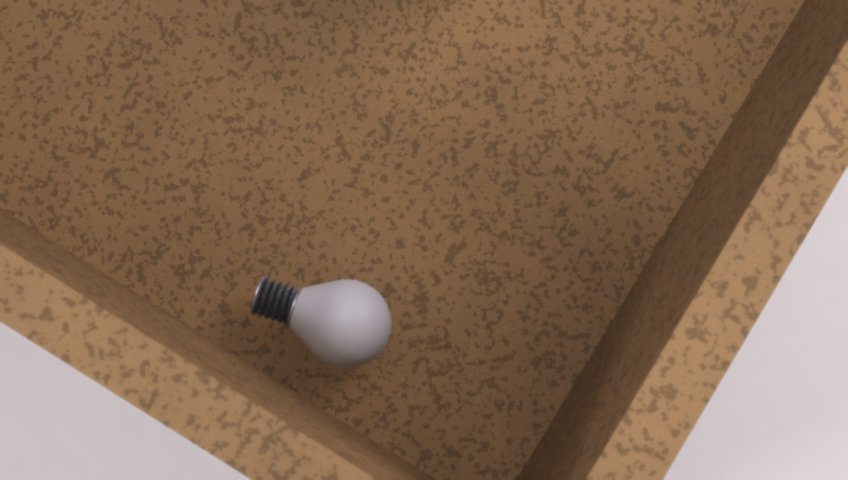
Q1. Tell me the distance from the camera to the surface at (72, 123). Report lengths in centimetres.
A1. 39.8 cm

Q2. Depth reading at the surface at (133, 288)? Report lengths in centimetres.
A2. 39.3 cm

Q3. At what distance from the camera does the bulb seen at (329, 318) appear? Report lengths in centimetres.
A3. 36.8 cm

Q4. From this vantage point, how far off is the surface at (257, 286)? Report lengths in centimetres.
A4. 37.5 cm

Q5. Which object lies further away from the lens, the surface at (646, 345) or the surface at (624, 166)?
A5. The surface at (624, 166)

Q6. Which is at less depth: the surface at (787, 170) or the surface at (185, 37)?
A6. The surface at (787, 170)

Q7. So how far is the bulb seen at (329, 318) from the surface at (646, 345)? Report lengths in centimetres.
A7. 10.2 cm

